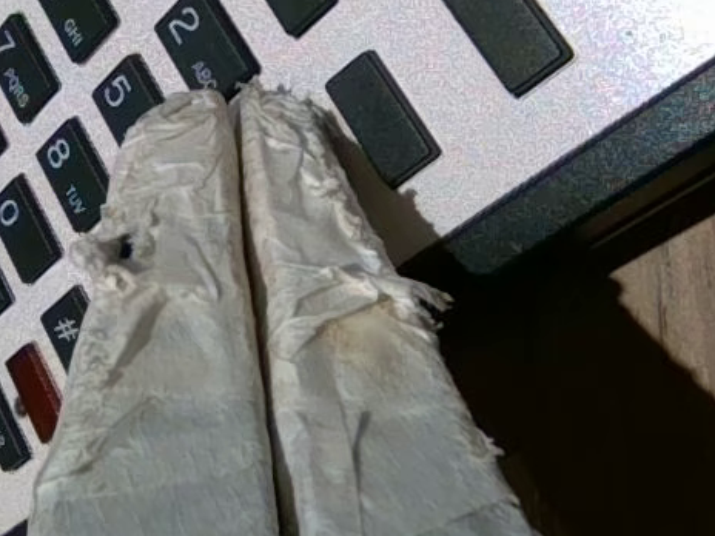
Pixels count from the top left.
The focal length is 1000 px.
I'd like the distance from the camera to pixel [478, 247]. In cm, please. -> 11.7 centimetres.
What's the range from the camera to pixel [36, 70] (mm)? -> 152 millimetres.
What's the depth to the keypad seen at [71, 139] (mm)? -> 149 millimetres.
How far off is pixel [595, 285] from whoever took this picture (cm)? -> 15.2 centimetres.
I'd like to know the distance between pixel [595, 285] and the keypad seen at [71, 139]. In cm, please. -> 8.1 centimetres.
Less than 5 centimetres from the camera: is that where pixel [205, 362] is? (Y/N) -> N.
